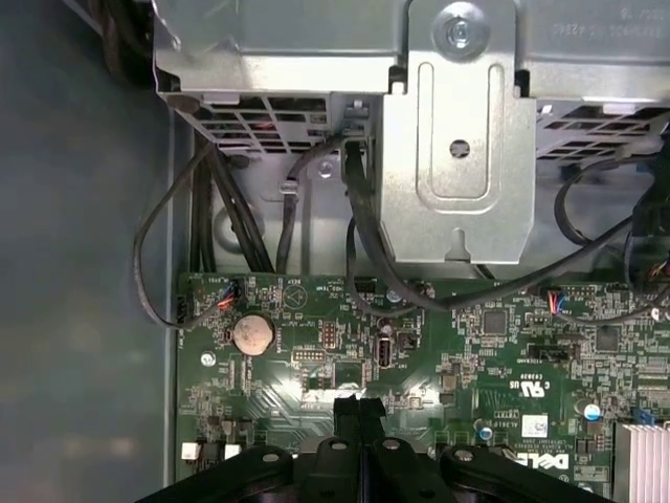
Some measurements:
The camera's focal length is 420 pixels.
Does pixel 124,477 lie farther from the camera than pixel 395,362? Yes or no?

no

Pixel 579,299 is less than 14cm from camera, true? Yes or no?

no

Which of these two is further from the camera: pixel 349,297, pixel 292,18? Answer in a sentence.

Between pixel 349,297 and pixel 292,18, the one lying at greater depth is pixel 349,297.

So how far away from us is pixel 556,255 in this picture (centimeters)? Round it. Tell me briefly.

The camera depth at pixel 556,255 is 23cm.

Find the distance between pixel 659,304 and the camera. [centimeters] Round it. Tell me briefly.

The estimated depth of pixel 659,304 from the camera is 21cm.

